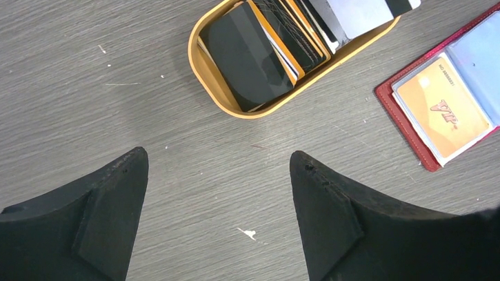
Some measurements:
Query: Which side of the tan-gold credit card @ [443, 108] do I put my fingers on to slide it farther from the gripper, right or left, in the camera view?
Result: Left
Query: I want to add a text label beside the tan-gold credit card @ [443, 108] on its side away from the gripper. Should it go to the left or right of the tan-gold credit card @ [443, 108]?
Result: Right
